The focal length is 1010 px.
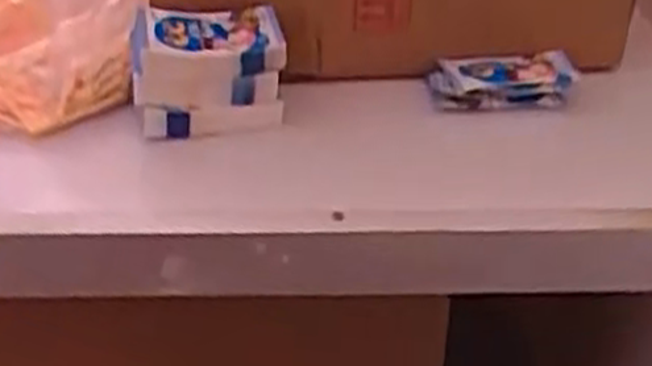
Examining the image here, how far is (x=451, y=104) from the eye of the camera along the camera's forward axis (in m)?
0.748

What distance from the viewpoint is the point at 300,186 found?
65.8cm

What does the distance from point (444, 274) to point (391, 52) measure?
0.217 m

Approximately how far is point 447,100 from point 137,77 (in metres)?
0.226

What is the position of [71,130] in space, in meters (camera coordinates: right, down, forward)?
(-0.178, -0.036, 0.702)

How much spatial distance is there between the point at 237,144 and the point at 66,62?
0.442 feet

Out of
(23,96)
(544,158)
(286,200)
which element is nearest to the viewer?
(286,200)

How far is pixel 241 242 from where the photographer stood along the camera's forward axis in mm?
630

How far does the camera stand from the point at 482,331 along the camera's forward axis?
85.1 centimetres

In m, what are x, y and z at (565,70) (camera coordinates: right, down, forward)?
(0.179, -0.084, 0.767)

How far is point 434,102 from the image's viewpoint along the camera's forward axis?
758mm

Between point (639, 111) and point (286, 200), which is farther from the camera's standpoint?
point (639, 111)

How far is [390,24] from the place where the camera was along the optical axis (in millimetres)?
757

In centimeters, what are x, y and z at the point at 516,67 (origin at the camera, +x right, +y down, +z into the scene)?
(14.2, -8.6, 76.1)

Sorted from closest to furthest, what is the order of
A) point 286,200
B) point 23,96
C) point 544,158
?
point 286,200
point 23,96
point 544,158

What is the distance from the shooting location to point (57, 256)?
63.8cm

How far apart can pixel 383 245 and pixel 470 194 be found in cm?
6.8

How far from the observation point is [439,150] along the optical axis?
76.8 cm

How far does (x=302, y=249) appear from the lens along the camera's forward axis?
25.01 inches

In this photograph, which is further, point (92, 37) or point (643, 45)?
point (643, 45)

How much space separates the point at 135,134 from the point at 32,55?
11.7 centimetres

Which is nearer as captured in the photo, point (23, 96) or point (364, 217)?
point (364, 217)

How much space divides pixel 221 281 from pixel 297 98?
0.162 metres
